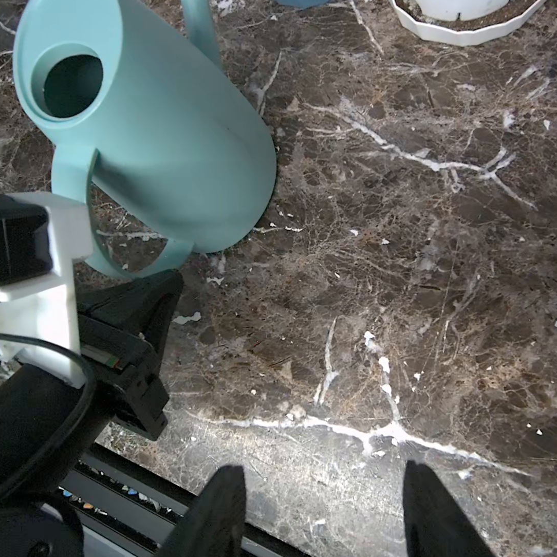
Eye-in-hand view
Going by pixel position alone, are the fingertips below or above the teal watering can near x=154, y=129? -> below
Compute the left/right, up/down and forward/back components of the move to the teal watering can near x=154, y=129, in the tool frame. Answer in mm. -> left 104 millimeters, then up 70 millimeters, then forward 168 millimeters
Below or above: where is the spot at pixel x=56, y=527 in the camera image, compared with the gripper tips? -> below
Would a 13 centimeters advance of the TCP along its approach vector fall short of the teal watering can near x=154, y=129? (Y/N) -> Y
